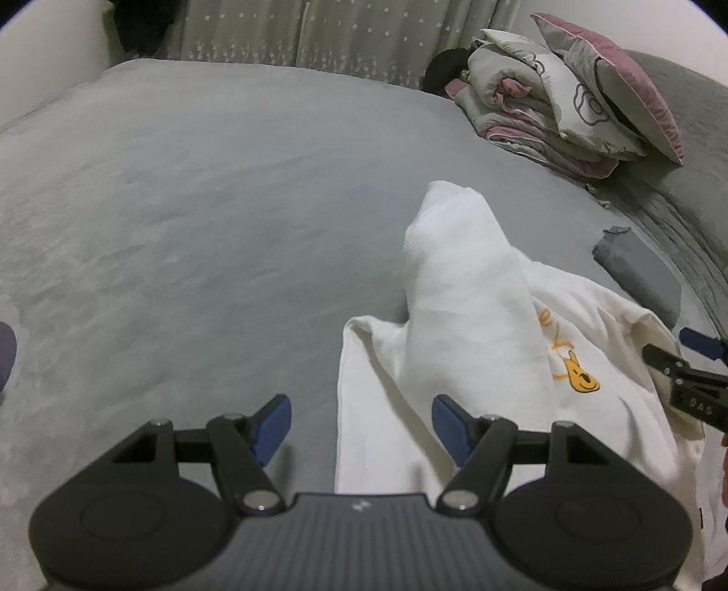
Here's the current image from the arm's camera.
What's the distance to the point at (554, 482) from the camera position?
6.0 centimetres.

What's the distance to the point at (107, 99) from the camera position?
55.6 centimetres.

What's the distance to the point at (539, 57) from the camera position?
71.0 centimetres.

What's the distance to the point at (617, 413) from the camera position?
24.7 centimetres.

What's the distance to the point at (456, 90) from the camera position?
139.2 centimetres.

